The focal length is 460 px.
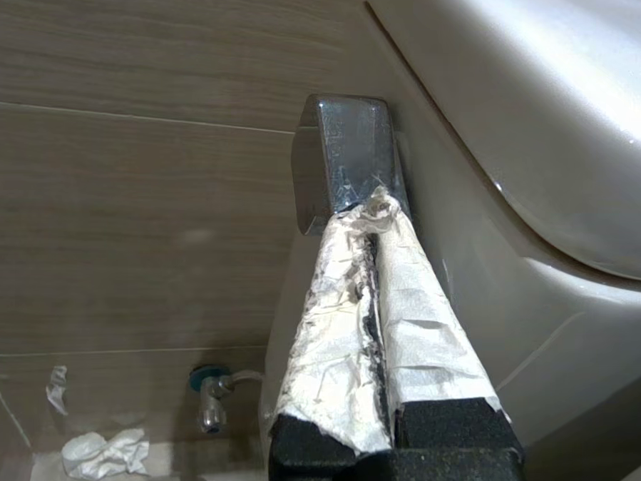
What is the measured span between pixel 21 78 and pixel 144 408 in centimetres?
48.3

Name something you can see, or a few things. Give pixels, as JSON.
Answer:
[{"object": "toilet tank", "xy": [508, 291]}, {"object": "water valve", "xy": [209, 395]}]

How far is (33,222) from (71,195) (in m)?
0.052

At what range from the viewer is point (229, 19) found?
0.352 meters

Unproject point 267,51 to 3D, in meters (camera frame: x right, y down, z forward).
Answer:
(-0.042, -0.151, 0.372)

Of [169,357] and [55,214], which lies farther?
[169,357]

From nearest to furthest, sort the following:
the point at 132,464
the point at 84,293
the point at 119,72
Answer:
the point at 119,72
the point at 84,293
the point at 132,464

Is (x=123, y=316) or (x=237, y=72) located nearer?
(x=237, y=72)

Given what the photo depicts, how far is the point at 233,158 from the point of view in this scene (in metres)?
0.426

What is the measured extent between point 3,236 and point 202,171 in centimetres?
20.4

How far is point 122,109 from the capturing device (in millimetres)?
380

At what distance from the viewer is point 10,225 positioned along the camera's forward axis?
0.434 meters

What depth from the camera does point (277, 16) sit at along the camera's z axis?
0.356 meters

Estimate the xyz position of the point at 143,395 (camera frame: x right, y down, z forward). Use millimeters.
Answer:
(-247, 216, 644)

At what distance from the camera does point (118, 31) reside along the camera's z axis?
343 millimetres

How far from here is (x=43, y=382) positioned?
0.593m

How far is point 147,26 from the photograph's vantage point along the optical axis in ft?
1.130
